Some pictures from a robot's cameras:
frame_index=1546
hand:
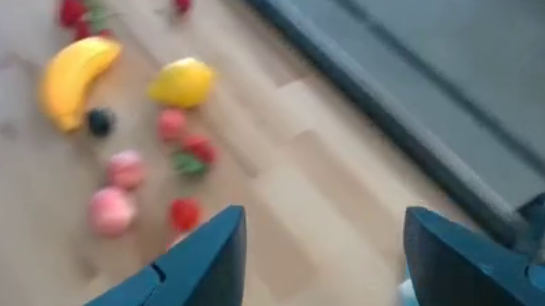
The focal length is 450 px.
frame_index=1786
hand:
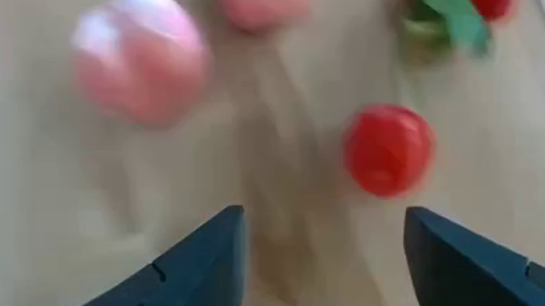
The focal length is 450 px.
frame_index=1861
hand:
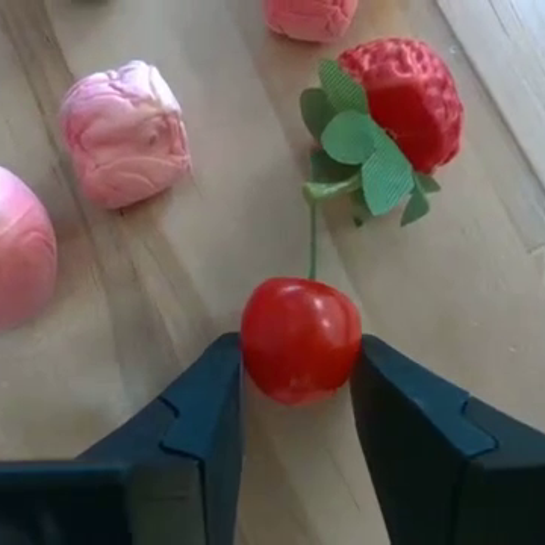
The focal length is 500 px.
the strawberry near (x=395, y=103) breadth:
1.8 cm
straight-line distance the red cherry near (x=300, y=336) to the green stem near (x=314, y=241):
3.1 cm
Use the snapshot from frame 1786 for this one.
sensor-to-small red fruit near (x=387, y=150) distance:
11.7 cm
